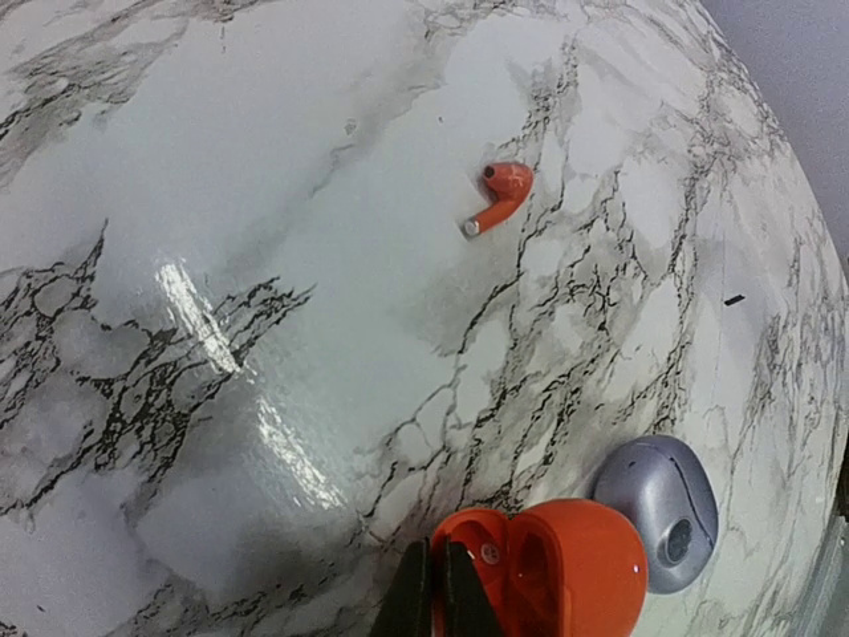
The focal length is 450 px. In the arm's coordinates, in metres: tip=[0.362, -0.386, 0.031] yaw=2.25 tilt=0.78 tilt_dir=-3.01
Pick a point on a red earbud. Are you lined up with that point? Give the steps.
Red earbud: at (508, 179)
Where the gripper would land, going straight down: (401, 540)
Gap right in the picture ~ 0.031 m
Gap up in the picture ~ 0.107 m
Picture right, in the arm's axes = (cos(yaw), sin(yaw)) = (cos(2.25), sin(2.25)) = (-0.628, 0.778)
Picture up, in the arm's axes = (-sin(yaw), cos(yaw)) = (-0.778, -0.628)
Move = gap right * picture right + gap up * picture up = 0.031 * (-0.628, 0.778) + 0.107 * (-0.778, -0.628) = (-0.103, -0.043) m
Goal = tip + move = (0.362, -0.386) + (-0.103, -0.043) = (0.259, -0.429) m
Length of the move = sqrt((-0.103)**2 + (-0.043)**2) = 0.112 m
Lined up (within 0.02 m)? 0.112 >= 0.02, so no
